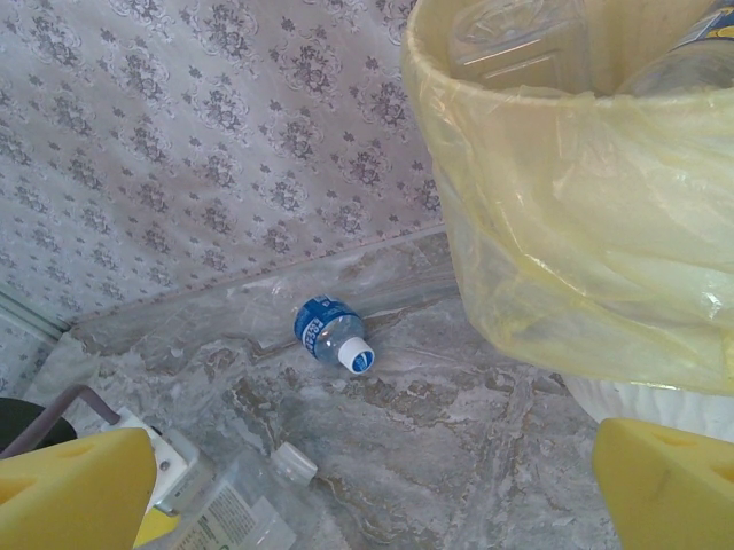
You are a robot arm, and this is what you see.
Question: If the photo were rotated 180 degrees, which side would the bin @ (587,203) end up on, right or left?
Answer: left

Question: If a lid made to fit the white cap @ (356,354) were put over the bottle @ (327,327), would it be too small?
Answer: yes

